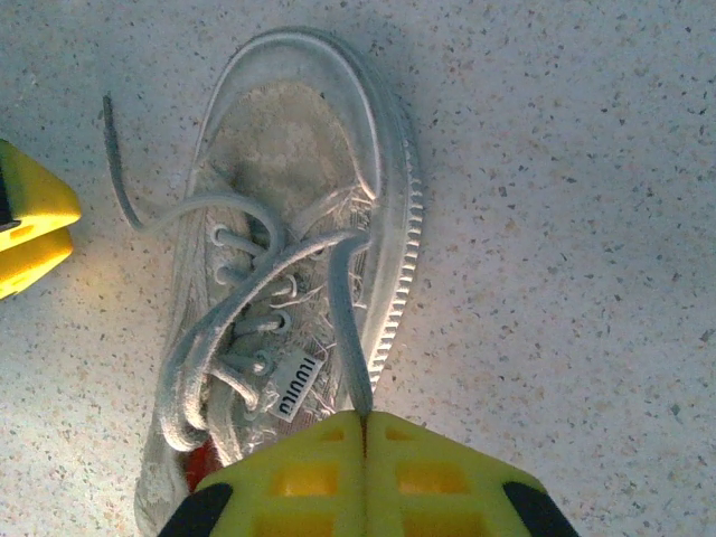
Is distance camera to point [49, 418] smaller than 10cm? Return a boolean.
false
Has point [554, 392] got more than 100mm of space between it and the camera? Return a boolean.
true
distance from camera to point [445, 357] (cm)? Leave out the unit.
19
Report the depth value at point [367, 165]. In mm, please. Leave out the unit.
161
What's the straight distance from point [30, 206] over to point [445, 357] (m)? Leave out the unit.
0.18
